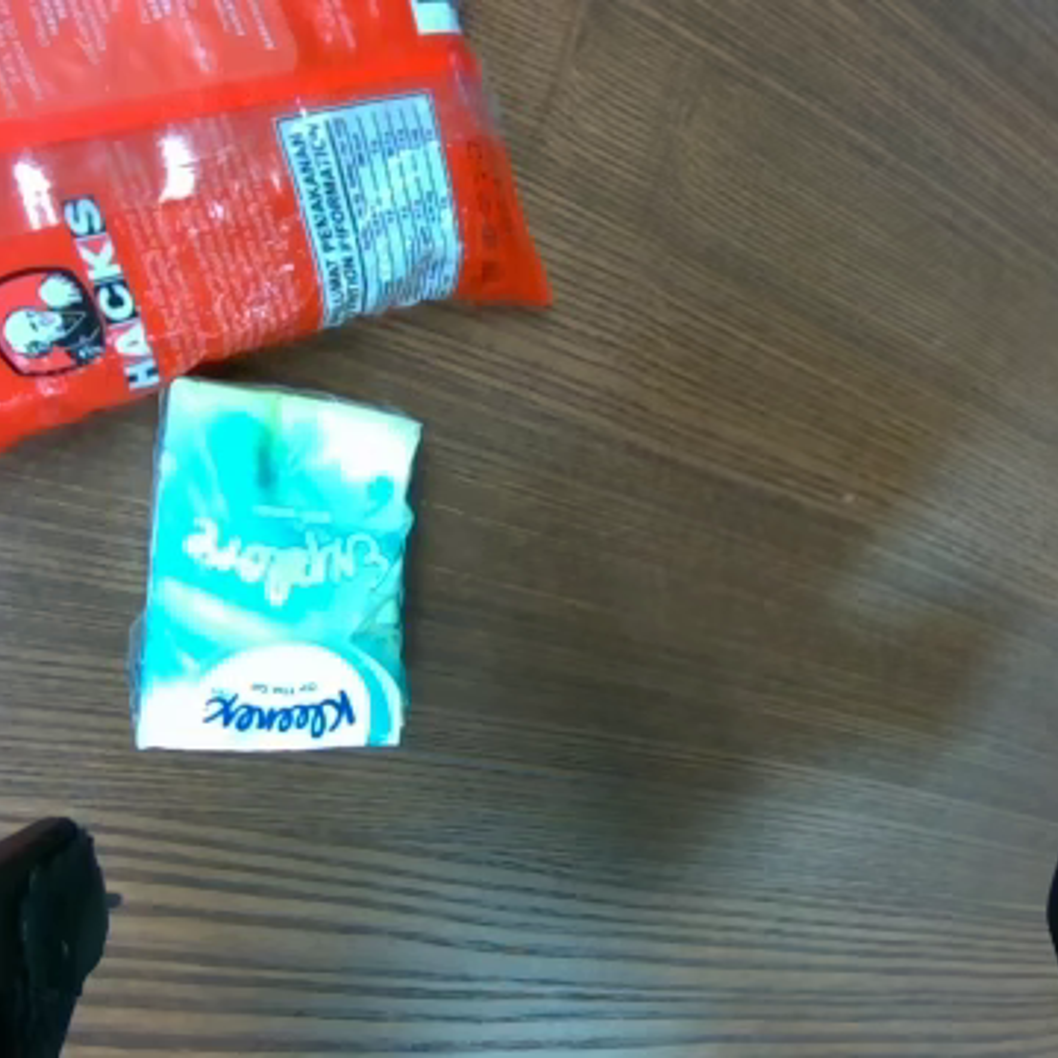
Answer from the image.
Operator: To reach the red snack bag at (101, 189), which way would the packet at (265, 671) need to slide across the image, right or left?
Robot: left
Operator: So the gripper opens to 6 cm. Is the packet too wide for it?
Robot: No.
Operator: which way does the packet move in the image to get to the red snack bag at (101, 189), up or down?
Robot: up
